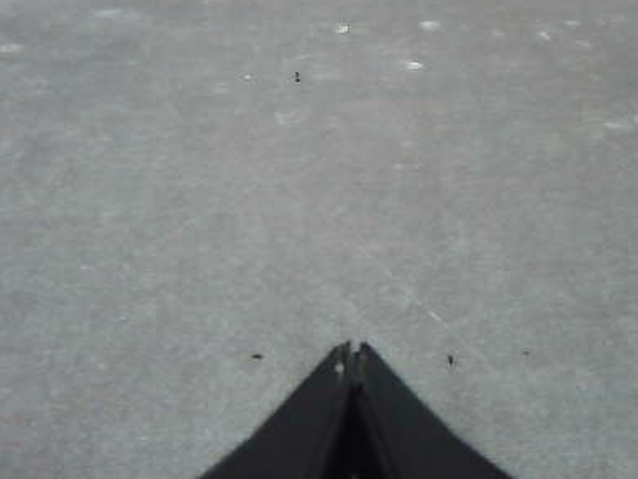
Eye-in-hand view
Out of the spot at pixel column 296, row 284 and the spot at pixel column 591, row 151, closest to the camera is the spot at pixel column 296, row 284.
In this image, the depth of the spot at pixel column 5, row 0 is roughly 0.639 meters.
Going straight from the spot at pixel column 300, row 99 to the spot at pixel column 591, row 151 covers 0.176 meters.
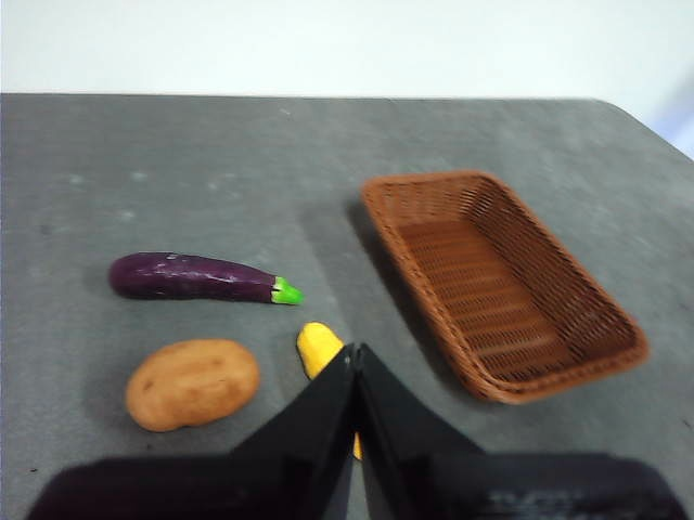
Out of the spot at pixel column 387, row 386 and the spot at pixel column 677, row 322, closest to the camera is the spot at pixel column 387, row 386.
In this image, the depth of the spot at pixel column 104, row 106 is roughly 0.670 meters.
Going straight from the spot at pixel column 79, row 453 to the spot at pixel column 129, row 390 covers 0.056 meters.
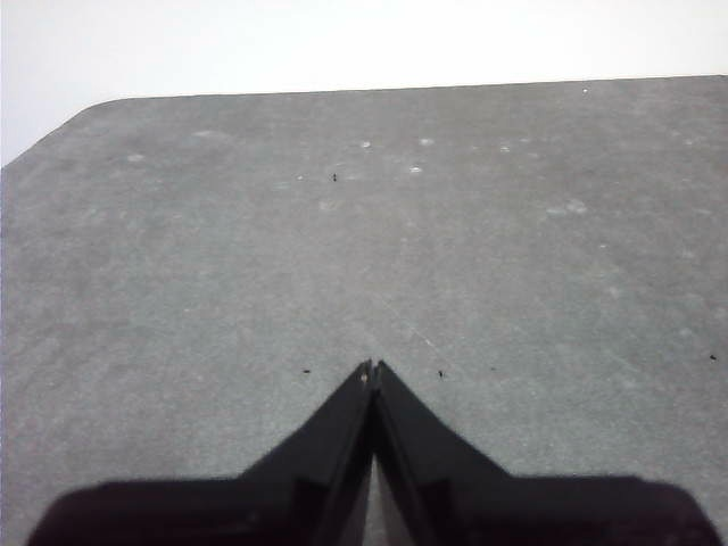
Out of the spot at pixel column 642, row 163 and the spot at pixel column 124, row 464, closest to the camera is the spot at pixel column 124, row 464.
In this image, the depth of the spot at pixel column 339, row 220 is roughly 0.419 meters.
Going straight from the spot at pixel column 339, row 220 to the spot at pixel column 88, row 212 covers 0.219 meters.
